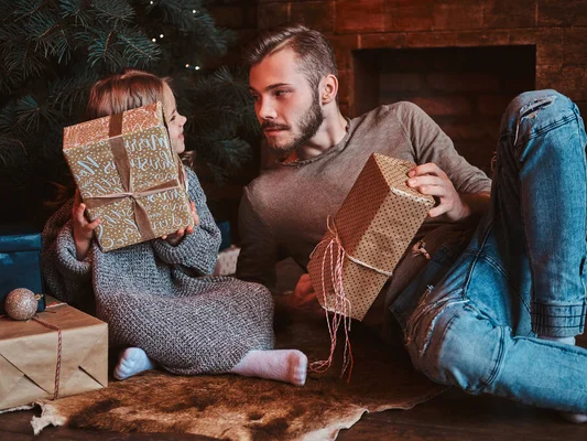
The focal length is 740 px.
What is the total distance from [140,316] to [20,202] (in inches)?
34.6

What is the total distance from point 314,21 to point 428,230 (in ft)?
5.07

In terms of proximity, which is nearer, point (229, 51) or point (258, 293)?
point (258, 293)

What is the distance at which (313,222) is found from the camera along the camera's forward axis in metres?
1.80

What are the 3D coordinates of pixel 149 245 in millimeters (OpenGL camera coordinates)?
(-324, -56, -1658)

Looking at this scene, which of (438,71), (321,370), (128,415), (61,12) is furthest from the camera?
(438,71)

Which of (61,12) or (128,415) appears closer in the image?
(128,415)

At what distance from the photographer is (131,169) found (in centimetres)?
146

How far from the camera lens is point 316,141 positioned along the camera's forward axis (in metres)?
1.84

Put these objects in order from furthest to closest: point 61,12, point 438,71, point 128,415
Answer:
point 438,71 → point 61,12 → point 128,415

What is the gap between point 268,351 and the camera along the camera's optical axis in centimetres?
153

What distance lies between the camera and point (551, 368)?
4.01 feet

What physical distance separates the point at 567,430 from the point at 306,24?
212 cm

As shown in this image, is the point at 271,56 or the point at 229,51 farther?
the point at 229,51

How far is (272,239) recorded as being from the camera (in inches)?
73.8

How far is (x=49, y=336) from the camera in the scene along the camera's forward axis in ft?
4.49

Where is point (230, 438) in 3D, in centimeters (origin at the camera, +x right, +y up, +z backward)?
(-11, -36, -123)

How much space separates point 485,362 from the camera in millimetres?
1229

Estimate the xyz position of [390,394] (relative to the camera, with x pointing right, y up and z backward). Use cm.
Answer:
(19, -34, -143)

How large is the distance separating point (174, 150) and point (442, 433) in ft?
2.59

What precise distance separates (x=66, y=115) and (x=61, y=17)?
11.1 inches

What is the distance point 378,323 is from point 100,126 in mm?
786

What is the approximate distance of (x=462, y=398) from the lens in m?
1.40
